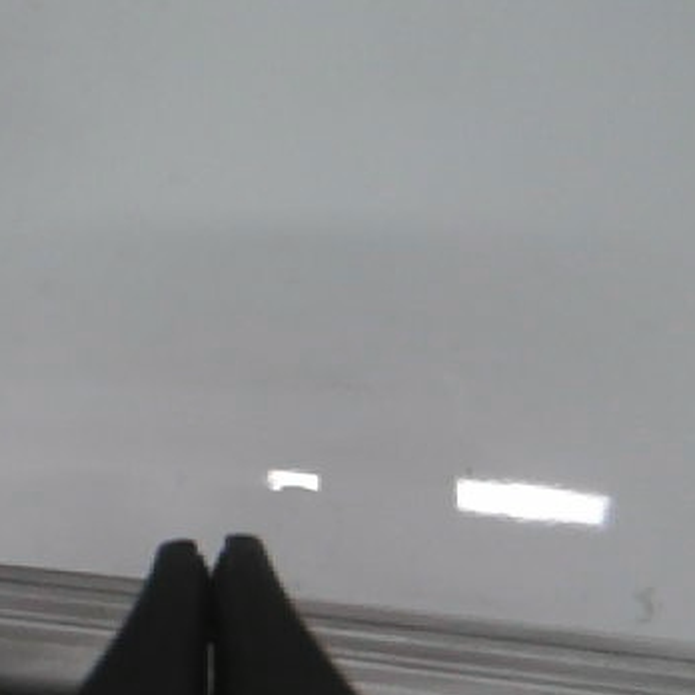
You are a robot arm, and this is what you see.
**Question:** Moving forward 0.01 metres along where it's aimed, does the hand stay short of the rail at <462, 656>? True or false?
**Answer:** true

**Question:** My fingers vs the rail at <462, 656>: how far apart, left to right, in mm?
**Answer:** 40 millimetres to the right

